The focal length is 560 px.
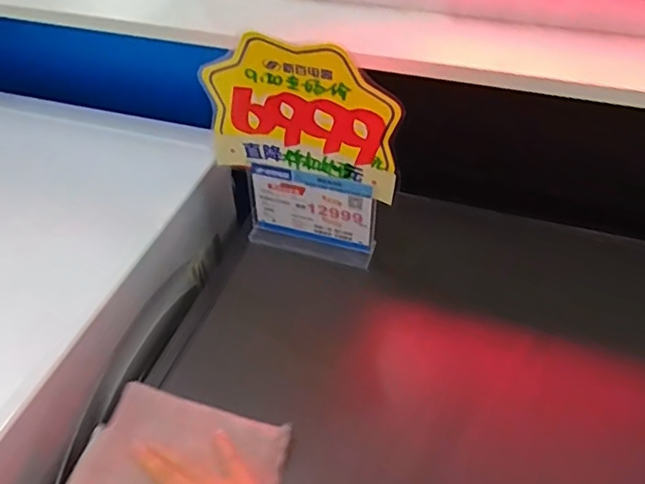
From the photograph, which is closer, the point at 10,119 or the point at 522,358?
the point at 522,358

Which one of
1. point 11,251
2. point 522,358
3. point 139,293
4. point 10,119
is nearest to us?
point 522,358

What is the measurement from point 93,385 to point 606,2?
677 millimetres

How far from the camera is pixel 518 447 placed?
0.511 m

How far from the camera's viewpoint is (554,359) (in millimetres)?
562

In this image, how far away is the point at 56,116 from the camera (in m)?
1.041

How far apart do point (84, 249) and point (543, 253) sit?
993mm

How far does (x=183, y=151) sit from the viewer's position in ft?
4.150

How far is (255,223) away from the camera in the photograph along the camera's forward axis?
687 mm

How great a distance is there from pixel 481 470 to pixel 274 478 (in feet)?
0.584

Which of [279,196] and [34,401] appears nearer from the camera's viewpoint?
[34,401]

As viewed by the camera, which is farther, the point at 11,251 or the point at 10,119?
the point at 11,251

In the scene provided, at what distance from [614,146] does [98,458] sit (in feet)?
2.330

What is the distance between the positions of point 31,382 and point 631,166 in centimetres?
75.6

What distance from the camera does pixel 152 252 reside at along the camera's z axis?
65.2cm

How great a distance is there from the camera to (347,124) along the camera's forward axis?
546 millimetres

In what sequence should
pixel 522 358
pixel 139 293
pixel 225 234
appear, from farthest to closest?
pixel 225 234, pixel 139 293, pixel 522 358

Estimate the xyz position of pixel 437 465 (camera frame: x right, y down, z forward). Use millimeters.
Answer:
(98, 191, 481)

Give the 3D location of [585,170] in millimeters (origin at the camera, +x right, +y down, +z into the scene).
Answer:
(360, -97, 773)

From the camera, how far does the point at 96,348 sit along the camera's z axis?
0.574 metres

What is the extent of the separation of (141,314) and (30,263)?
0.647 m

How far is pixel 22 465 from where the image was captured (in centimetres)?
49.9

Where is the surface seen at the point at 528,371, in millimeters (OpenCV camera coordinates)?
(203, 127, 556)
